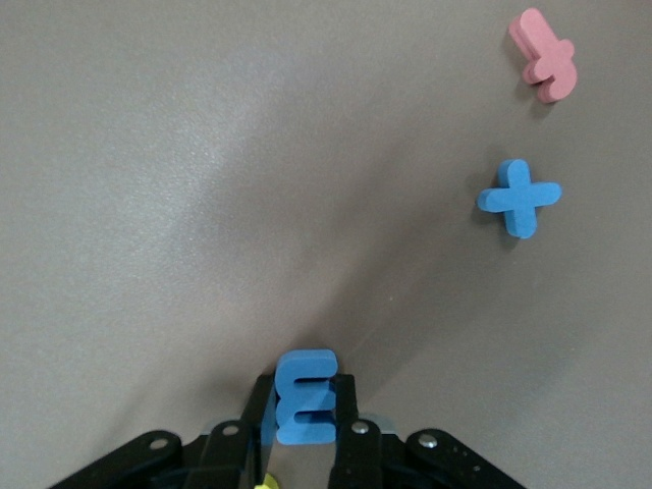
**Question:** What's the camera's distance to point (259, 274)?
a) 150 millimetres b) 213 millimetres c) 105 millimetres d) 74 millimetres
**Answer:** a

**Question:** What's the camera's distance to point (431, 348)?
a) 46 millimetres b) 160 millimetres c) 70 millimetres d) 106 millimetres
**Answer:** b

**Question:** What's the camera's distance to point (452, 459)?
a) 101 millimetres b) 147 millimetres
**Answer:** a

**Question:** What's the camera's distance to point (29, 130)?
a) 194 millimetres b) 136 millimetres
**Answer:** b

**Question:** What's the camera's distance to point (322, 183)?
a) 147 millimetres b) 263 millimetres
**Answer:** a

